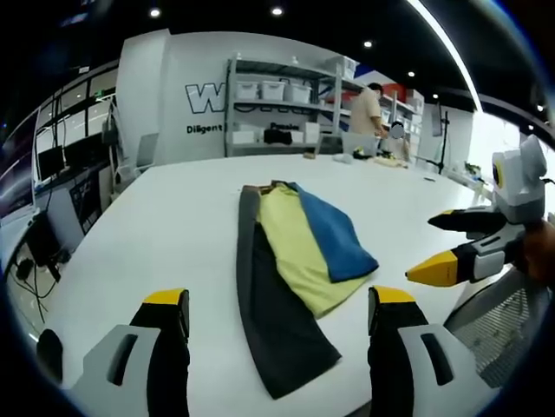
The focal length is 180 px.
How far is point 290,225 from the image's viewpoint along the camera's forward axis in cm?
36.8

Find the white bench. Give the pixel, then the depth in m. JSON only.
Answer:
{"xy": [173, 226], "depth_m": 0.365}

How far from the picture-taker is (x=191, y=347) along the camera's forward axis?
0.145m

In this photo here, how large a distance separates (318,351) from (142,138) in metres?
2.464

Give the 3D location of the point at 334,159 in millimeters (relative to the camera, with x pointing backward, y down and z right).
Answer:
(-1153, -323, 346)

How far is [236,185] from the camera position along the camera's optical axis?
61.8cm

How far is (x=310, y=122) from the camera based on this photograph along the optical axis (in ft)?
9.403

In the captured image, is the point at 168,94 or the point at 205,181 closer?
the point at 205,181

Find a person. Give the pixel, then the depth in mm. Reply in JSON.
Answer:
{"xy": [366, 109], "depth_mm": 1602}

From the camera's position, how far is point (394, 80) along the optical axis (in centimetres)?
313.3

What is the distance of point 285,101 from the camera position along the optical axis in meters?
2.096

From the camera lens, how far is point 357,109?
1677 millimetres

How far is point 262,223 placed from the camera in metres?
0.369

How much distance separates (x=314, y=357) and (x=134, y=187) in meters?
0.825

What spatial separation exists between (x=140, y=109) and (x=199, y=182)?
6.817ft

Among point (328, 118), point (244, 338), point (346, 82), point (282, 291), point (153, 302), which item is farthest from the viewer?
point (328, 118)

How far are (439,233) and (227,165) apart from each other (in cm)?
92.1

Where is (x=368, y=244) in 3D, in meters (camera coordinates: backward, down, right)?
(-0.341, 0.073, 0.175)

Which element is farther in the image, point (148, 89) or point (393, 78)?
point (393, 78)
